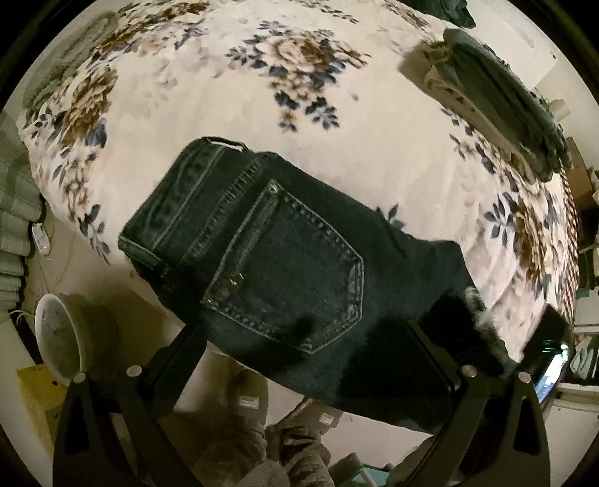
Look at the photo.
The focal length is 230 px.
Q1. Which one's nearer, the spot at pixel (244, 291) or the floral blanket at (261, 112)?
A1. spot at pixel (244, 291)

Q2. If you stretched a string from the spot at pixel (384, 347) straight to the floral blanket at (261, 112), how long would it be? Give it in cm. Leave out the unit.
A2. 25.6

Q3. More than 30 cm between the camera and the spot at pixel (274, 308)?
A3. No.

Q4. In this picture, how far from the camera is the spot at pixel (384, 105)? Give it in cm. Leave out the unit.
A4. 21.7

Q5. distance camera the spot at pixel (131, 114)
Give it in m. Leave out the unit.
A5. 0.180

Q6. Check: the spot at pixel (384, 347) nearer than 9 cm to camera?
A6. No.

